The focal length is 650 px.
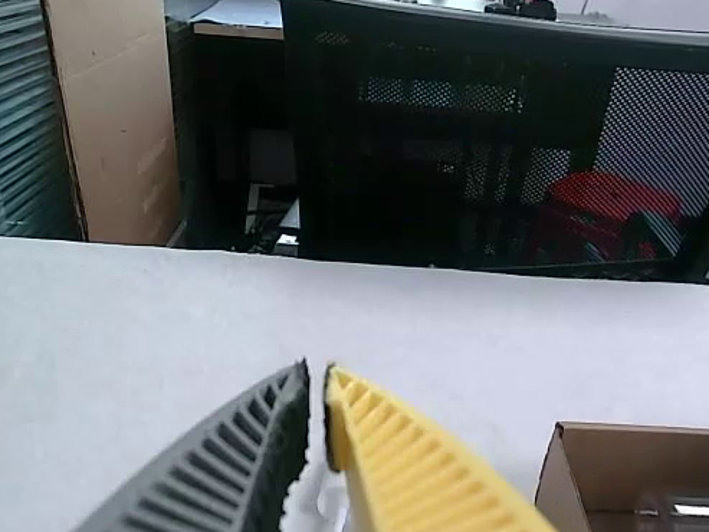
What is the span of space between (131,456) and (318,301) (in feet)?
0.638

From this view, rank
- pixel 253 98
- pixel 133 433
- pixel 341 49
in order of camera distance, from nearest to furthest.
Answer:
pixel 133 433, pixel 341 49, pixel 253 98

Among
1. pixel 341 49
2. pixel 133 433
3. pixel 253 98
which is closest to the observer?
pixel 133 433

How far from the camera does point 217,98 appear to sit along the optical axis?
195.1 cm

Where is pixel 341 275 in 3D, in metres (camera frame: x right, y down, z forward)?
(-0.011, 0.008, 0.560)

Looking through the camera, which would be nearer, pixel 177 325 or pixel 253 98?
pixel 177 325

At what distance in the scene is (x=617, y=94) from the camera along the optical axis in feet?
2.201

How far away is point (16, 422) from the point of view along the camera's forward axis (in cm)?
40.0

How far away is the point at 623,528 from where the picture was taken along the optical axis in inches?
13.39

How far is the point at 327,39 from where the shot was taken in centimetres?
67.5

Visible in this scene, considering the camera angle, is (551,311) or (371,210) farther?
(371,210)

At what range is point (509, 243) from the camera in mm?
792

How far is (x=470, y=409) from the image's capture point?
1.395 feet

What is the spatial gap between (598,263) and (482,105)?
0.807ft

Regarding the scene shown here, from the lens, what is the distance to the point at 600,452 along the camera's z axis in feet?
1.092

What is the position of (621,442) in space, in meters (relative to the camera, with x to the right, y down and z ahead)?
(0.135, 0.089, 0.330)

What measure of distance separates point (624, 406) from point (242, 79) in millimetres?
1700

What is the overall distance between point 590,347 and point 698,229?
356 mm

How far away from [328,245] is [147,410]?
447 millimetres

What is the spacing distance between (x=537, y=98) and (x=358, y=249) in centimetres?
28.4

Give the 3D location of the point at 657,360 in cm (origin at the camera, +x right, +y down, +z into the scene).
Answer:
(22.1, 6.8, 47.5)

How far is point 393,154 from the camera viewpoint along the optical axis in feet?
2.459

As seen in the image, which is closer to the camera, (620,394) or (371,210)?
(620,394)
